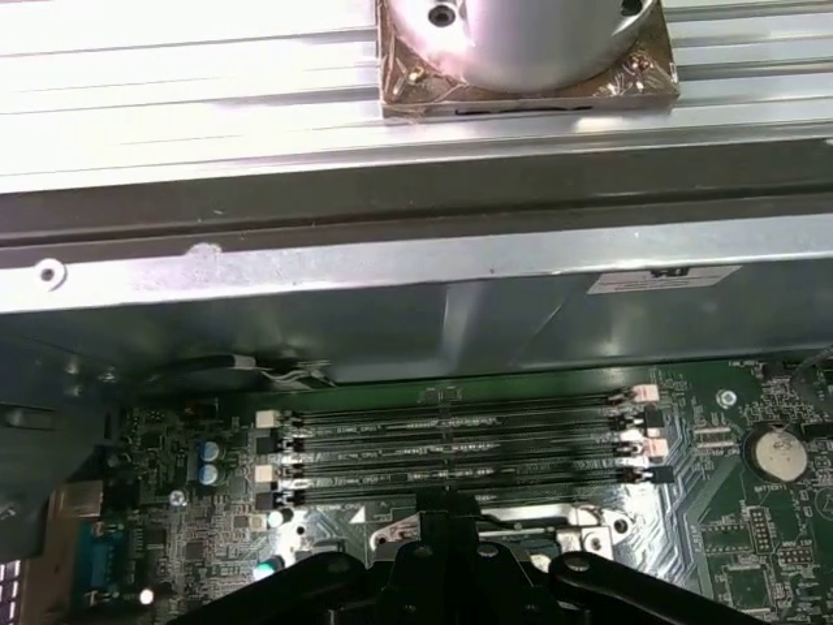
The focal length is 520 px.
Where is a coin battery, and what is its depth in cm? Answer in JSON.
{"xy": [780, 453], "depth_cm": 20.4}
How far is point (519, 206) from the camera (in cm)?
7.5
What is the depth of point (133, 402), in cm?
22.3
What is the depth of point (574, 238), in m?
0.07
